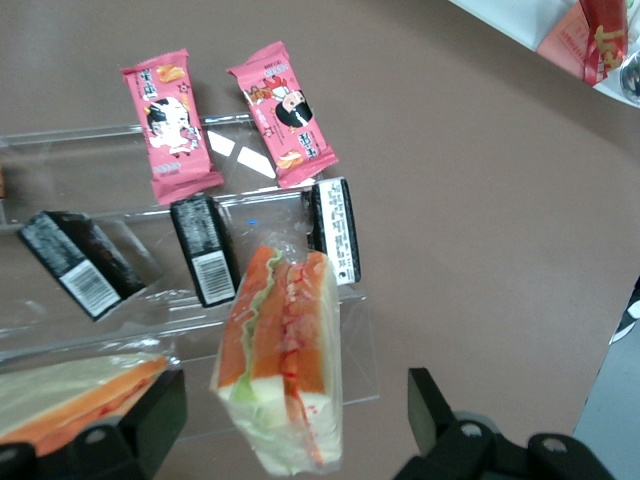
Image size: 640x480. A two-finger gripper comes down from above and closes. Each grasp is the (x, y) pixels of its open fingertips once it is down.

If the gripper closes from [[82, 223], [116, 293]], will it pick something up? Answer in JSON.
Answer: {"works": false, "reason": "too_narrow"}

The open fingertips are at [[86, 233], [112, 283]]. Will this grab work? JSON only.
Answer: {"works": false, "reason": "too_narrow"}

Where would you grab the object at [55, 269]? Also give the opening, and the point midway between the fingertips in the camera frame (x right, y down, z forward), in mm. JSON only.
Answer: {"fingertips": [[45, 296], [132, 223]], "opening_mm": 77, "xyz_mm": [-164, 13, 268]}

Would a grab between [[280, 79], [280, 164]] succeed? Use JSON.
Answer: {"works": false, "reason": "too_narrow"}

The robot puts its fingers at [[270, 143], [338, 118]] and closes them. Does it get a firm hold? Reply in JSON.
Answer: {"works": false, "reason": "finger_hits_object"}

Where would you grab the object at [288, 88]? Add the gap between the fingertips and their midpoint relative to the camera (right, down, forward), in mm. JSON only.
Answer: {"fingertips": [[245, 136], [313, 106]], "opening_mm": 70, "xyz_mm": [-42, -112, 361]}

